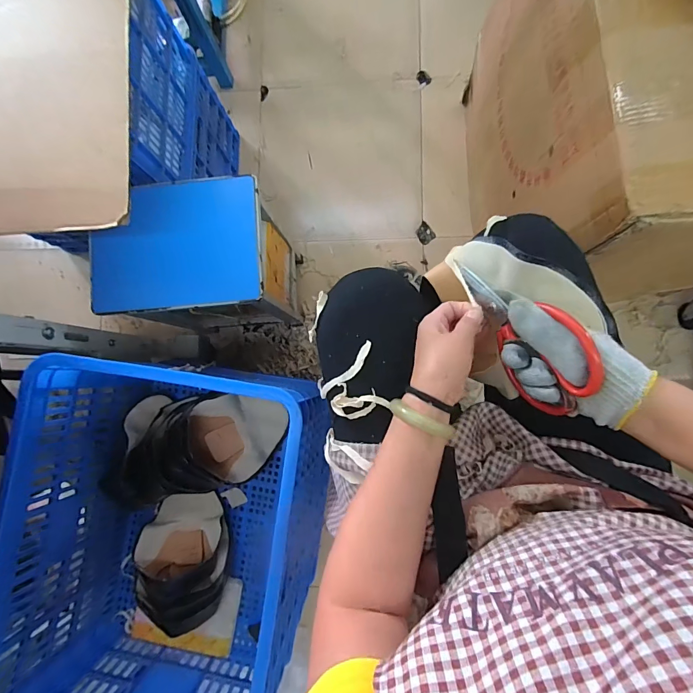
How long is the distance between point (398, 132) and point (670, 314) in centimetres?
90.9

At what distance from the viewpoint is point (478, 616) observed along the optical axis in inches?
8.53

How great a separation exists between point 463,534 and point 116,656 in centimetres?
78.0

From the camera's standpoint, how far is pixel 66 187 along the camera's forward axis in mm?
534

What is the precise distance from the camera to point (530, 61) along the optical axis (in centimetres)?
63.3

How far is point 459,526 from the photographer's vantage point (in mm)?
372

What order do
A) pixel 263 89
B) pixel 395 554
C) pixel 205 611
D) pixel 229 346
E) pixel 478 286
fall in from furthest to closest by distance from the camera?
pixel 263 89 > pixel 229 346 > pixel 205 611 > pixel 478 286 > pixel 395 554

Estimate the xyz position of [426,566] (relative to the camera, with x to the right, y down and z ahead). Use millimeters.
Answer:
(80, 219, 370)

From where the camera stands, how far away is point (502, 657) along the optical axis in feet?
0.622

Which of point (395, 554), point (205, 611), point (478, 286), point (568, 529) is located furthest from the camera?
point (205, 611)

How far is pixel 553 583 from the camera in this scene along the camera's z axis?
0.216 meters

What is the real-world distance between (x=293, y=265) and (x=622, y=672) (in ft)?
3.065

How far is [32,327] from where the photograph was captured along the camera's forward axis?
0.645 metres

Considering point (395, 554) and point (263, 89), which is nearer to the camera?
point (395, 554)

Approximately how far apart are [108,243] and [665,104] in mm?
844

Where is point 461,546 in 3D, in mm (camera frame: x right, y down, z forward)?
(113, 196, 365)

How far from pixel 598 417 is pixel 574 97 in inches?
18.05

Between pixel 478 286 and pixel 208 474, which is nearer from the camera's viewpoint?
pixel 478 286

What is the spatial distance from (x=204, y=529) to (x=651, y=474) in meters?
0.752

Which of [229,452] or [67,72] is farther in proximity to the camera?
[229,452]

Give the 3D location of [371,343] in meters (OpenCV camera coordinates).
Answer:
(0.026, -0.003, 0.389)

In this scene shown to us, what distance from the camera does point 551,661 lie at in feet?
0.585

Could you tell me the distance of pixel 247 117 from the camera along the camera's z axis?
115.6 cm
